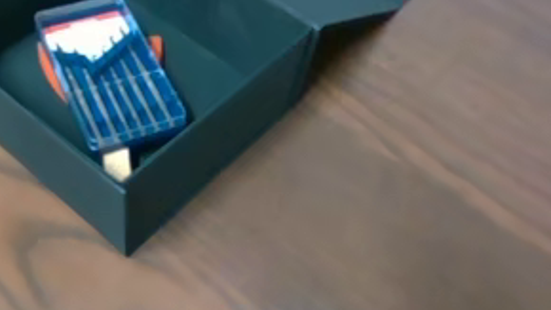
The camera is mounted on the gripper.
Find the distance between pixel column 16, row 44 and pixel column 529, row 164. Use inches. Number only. 15.8
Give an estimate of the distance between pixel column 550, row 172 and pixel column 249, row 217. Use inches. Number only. 9.1
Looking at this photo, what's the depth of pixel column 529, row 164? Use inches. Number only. 19.8
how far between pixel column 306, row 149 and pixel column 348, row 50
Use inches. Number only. 4.5
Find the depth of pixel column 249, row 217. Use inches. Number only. 16.6
